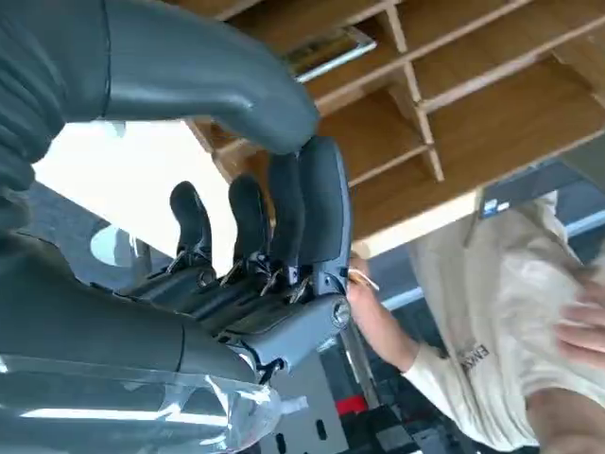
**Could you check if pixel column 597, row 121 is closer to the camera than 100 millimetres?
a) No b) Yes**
a)

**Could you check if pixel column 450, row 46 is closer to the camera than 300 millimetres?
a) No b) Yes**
b)

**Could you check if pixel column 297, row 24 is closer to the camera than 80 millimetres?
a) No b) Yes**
a)

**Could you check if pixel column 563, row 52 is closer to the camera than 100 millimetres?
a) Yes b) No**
b)

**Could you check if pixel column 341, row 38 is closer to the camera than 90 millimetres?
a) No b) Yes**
a)

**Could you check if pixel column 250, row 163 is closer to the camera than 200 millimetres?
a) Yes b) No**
b)

